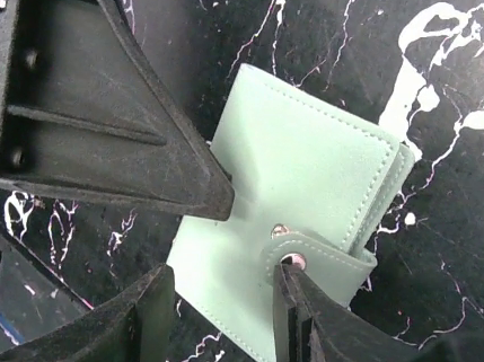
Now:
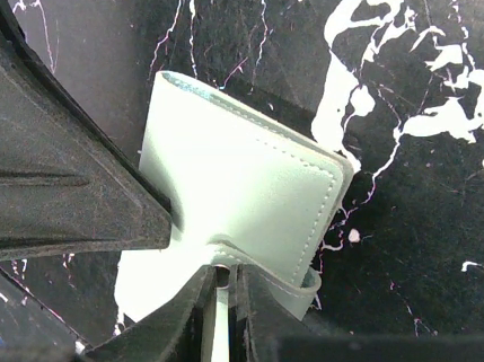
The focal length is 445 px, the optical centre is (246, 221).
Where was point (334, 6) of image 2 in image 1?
[409, 19]
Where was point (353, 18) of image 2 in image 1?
[426, 29]
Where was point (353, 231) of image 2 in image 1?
[410, 215]
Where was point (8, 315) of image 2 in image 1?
[32, 308]
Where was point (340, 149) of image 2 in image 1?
[404, 140]
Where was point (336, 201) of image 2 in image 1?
[403, 179]
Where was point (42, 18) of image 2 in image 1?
[131, 22]
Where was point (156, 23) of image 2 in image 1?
[243, 29]
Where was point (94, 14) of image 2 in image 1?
[184, 19]
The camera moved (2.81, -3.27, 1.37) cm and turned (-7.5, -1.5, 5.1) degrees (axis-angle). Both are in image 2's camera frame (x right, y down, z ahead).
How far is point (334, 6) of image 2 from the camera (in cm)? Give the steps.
In image 1: (409, 19)
Lens distortion: small
Corrected for the turn = (409, 19) rotated by (7.5, 1.5, -5.1) degrees = (412, -75)
Parallax in y = -75 − 6 = -81 px
Pixels from centre = -75 − 221 = -296 px
Depth = (focal length × move down − pixels from centre × move ahead) ÷ parallax = (445 × (-3.27) − (-296) × 1.37) ÷ (-81) = (-1455.15 − (-405.52)) ÷ (-81) = -1049.63 ÷ (-81) = 13.0 cm
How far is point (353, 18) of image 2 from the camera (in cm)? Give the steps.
In image 1: (426, 29)
Lens distortion: small
Corrected for the turn = (426, 29) rotated by (7.5, 1.5, -5.1) degrees = (431, -65)
Parallax in y = -65 − 18 = -83 px
Pixels from centre = -65 − 221 = -286 px
Depth = (focal length × move down − pixels from centre × move ahead) ÷ parallax = (445 × (-3.27) − (-286) × 1.37) ÷ (-83) = (-1455.15 − (-391.82)) ÷ (-83) = -1063.33 ÷ (-83) = 12.8 cm
